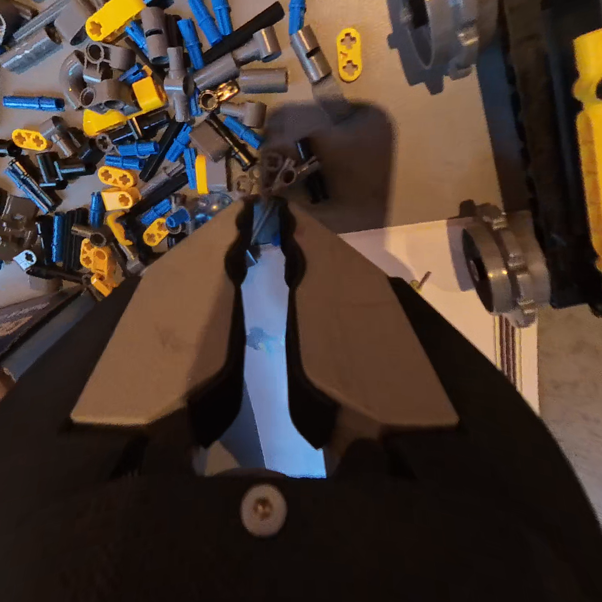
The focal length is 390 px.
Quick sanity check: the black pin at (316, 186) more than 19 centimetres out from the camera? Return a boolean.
False
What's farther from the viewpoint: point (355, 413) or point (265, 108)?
Point (265, 108)
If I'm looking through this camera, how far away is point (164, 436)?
About 6.6 centimetres
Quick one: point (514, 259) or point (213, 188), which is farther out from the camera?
Point (213, 188)
